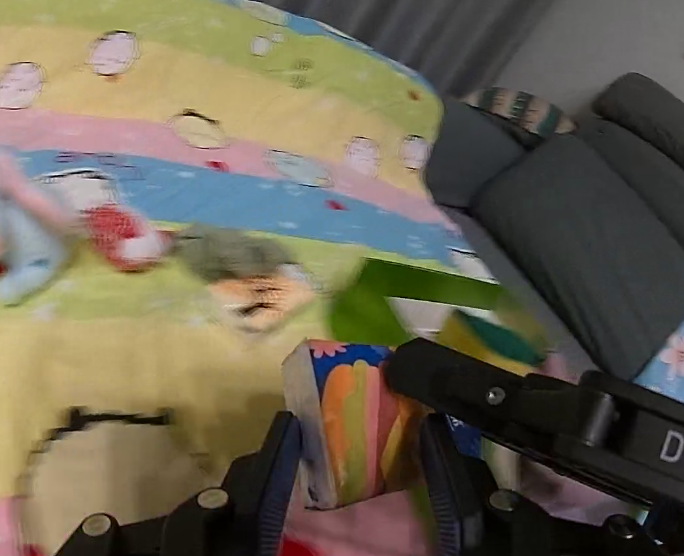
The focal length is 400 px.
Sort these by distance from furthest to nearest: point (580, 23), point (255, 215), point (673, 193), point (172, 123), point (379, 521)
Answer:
point (580, 23), point (673, 193), point (172, 123), point (255, 215), point (379, 521)

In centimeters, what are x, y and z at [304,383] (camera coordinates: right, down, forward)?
(-1.1, 3.0, 11.1)

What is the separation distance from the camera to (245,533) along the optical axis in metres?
0.062

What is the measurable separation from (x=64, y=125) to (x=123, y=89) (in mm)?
104

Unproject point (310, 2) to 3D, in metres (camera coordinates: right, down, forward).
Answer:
(-0.097, -0.757, 0.910)

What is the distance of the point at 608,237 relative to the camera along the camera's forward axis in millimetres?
723

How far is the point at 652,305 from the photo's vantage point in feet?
2.054

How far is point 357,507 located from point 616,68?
58.35 inches

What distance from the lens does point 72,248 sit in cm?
24.7

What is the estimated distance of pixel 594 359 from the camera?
673 mm

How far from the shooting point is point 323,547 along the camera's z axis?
7.13 inches

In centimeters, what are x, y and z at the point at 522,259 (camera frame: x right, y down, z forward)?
(39.0, -4.8, 80.8)

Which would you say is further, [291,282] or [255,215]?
[255,215]

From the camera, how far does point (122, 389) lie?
0.208 metres

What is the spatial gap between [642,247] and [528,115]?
20.45 inches

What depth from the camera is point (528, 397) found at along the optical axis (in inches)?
3.08

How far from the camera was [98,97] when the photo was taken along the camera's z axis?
1.408 ft

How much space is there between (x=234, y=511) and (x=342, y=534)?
6.39 inches

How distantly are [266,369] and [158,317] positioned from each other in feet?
0.284

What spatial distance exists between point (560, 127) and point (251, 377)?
1.127 meters

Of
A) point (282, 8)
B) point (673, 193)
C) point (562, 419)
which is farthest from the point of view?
point (282, 8)

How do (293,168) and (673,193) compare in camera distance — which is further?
(673,193)

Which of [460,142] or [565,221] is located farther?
[460,142]
